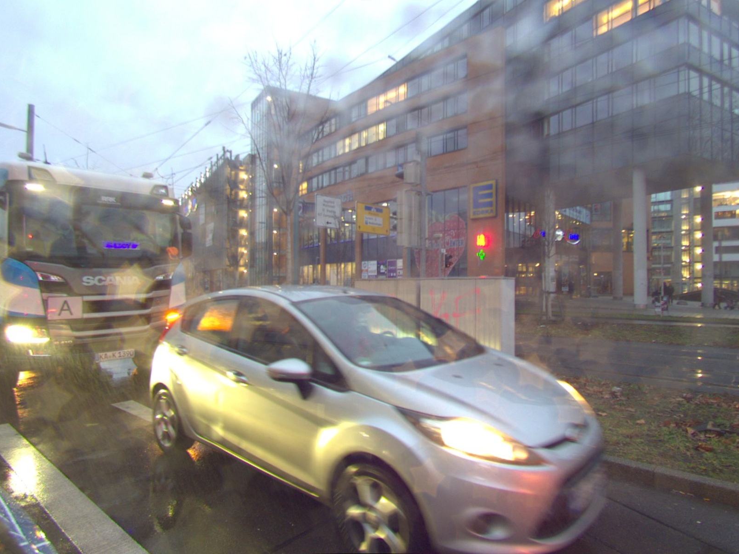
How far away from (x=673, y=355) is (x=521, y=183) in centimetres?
3193

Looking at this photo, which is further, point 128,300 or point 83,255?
point 128,300

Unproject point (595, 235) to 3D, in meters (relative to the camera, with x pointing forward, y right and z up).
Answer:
(60.26, 29.53, 5.32)

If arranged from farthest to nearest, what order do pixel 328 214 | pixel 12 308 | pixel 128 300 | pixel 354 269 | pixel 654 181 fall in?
pixel 354 269
pixel 654 181
pixel 328 214
pixel 128 300
pixel 12 308

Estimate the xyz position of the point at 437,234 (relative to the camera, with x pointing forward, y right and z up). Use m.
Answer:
(9.07, 1.34, 0.81)

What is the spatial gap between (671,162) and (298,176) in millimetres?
32186

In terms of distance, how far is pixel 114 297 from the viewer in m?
6.47

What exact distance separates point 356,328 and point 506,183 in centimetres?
4086

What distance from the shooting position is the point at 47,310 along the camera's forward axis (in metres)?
5.90

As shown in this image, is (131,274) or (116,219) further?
(116,219)

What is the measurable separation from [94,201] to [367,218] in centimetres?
2740

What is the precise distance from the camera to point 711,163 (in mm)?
31687

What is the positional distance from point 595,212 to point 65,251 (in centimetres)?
6955

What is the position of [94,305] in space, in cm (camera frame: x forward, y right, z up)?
(635, -379, -38)

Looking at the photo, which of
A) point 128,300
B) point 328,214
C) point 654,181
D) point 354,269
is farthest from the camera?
point 354,269

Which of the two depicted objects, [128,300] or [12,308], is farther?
[128,300]

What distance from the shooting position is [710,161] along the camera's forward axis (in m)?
31.2

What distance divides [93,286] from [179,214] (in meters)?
1.96

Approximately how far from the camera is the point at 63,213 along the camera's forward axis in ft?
24.9

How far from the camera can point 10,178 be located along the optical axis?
19.3 feet

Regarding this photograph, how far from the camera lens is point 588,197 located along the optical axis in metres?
43.5

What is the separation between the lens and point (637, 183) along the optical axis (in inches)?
1277

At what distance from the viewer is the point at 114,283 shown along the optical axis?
6444 mm
